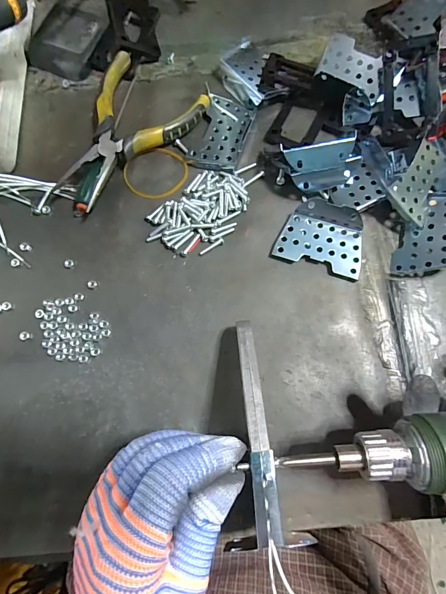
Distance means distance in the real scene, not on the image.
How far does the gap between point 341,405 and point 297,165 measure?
19.0cm

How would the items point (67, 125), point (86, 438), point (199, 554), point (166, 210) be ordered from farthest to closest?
1. point (67, 125)
2. point (166, 210)
3. point (86, 438)
4. point (199, 554)

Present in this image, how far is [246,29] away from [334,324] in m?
0.313

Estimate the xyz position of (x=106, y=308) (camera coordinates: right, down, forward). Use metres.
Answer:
(-0.094, 0.010, 0.282)

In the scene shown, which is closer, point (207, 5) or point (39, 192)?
point (39, 192)

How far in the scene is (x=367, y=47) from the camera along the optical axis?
0.348m

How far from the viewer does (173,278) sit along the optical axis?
0.290 m

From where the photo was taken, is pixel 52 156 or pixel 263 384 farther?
pixel 52 156

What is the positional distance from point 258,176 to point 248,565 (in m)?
0.362

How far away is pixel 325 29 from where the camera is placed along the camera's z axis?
0.354 m

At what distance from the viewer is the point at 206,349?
27.4cm

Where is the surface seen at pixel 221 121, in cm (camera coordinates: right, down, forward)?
(-0.2, -15.9, 31.7)

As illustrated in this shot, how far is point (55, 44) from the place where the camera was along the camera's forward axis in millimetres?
337

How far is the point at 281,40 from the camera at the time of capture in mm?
350

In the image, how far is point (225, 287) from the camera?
0.939 feet

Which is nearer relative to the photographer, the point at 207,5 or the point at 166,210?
the point at 166,210

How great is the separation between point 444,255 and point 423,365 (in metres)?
0.087

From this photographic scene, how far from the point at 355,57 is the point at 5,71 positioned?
0.312 meters

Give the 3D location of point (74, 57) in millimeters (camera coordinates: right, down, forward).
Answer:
(-143, -231, 336)

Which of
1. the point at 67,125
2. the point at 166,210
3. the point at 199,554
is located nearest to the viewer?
the point at 199,554

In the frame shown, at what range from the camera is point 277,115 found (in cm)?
32.7

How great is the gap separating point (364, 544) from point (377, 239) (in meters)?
0.322

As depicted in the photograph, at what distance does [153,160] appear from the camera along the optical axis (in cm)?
31.5
